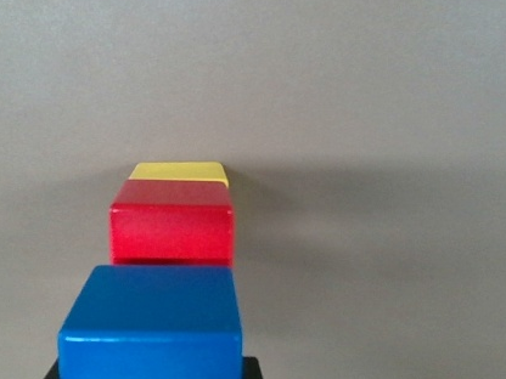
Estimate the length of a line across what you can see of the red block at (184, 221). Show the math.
True size ≈ 4.8 cm
Edge pixels: (109, 221), (233, 222)
Size in pixels = √((233 − 109)² + (222 − 221)²) = 124 px
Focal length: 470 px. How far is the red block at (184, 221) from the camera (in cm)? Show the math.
Distance from the camera = focal length × true size / size in pixels = 470 × 4.8 / 124 = 18.2 cm
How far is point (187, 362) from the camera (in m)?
0.125
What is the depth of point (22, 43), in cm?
25.7
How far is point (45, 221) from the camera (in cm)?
28.6
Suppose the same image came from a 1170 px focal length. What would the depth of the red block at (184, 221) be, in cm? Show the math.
Distance from the camera = focal length × true size / size in pixels = 1170 × 4.8 / 124 = 45.3 cm
